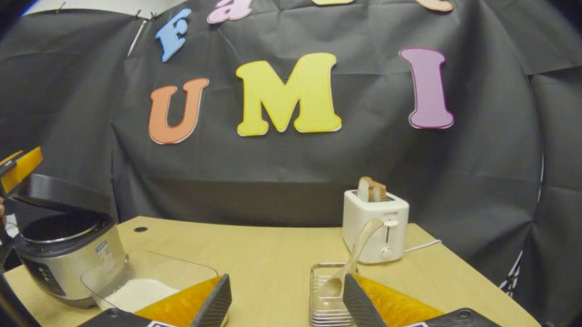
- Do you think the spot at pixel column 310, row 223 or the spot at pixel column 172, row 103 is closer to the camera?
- The spot at pixel column 310, row 223 is nearer the lens.
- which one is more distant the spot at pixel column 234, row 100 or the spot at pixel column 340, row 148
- The spot at pixel column 234, row 100 is the farther one.
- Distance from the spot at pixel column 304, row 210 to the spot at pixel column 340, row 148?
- I get 0.257 m.
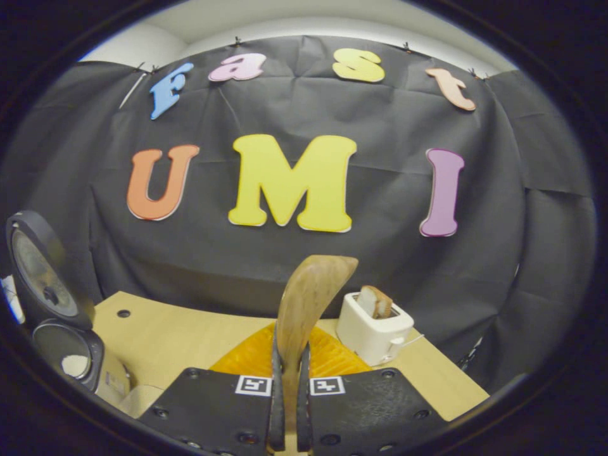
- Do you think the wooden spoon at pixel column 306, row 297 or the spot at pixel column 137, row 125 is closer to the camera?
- The wooden spoon at pixel column 306, row 297 is nearer the lens.
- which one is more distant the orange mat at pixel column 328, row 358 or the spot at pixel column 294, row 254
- The spot at pixel column 294, row 254 is the farther one.
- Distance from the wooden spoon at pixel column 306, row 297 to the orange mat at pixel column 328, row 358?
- I get 0.041 m.
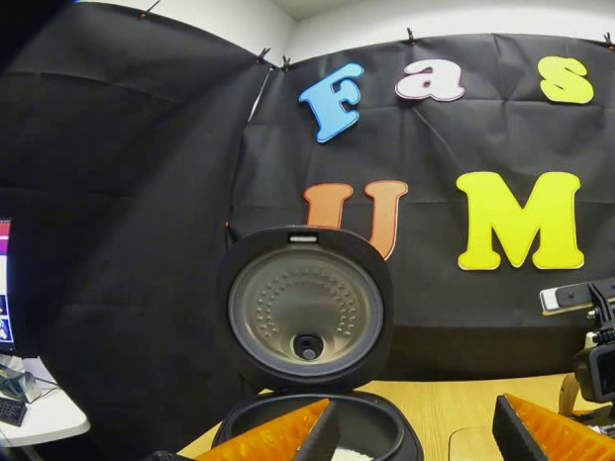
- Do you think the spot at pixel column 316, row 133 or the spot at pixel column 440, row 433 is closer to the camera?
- The spot at pixel column 440, row 433 is nearer the lens.
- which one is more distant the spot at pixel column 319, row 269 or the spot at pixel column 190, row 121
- The spot at pixel column 190, row 121 is the farther one.
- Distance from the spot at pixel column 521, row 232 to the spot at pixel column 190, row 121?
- I get 1.123 m.
